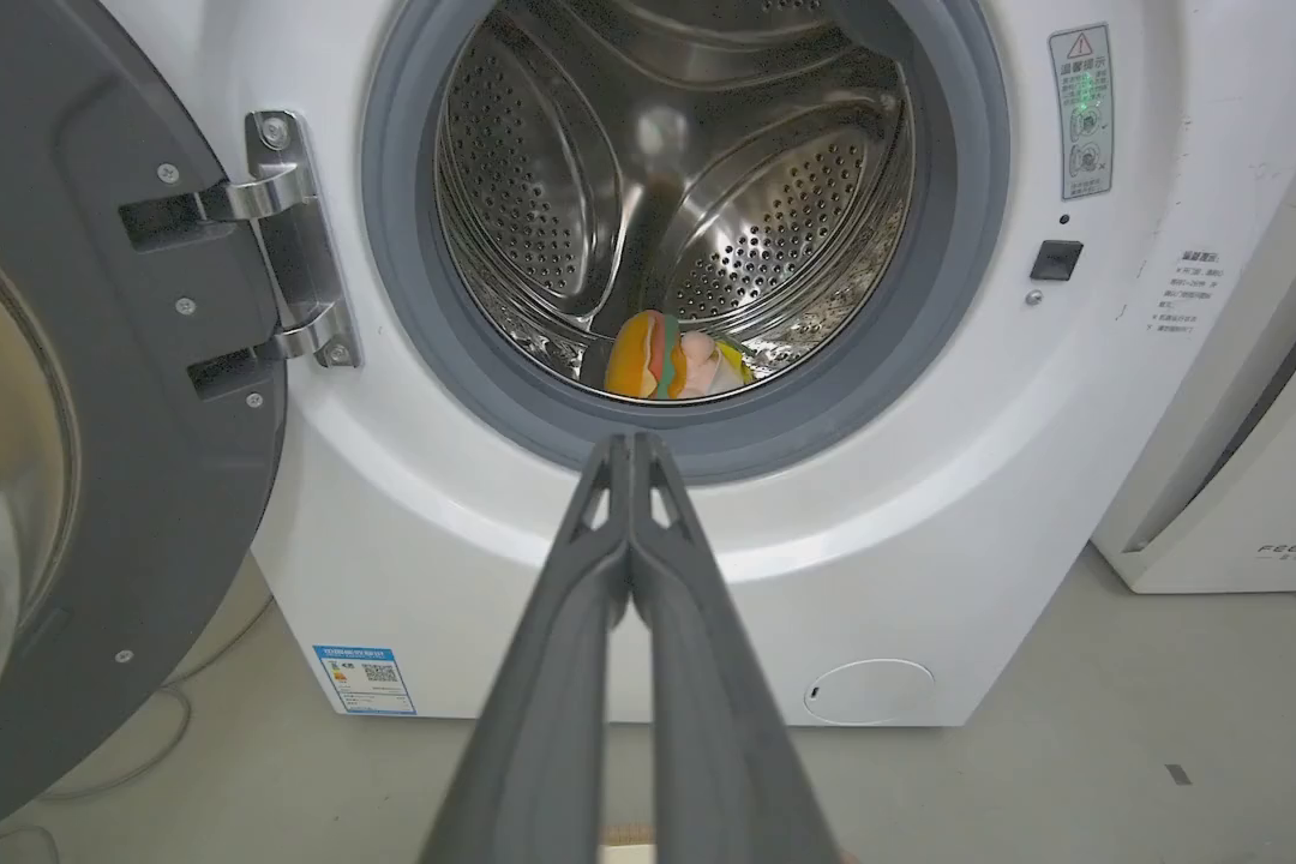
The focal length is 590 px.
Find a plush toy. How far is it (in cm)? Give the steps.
Pixel: (666, 364)
Edge pixels: (610, 355), (741, 355)
Apparent size = 741 − 610 = 131 px
Actual size ≈ 12.7 cm
Distance = focal length × actual size ÷ apparent size = 590 × 12.7 ÷ 131 = 57.2 cm
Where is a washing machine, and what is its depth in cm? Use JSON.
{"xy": [293, 229], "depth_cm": 31.2}
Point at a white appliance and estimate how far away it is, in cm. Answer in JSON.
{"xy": [1264, 505], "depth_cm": 60.8}
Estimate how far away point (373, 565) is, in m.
0.437
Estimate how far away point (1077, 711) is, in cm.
60.3
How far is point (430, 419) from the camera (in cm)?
38.8
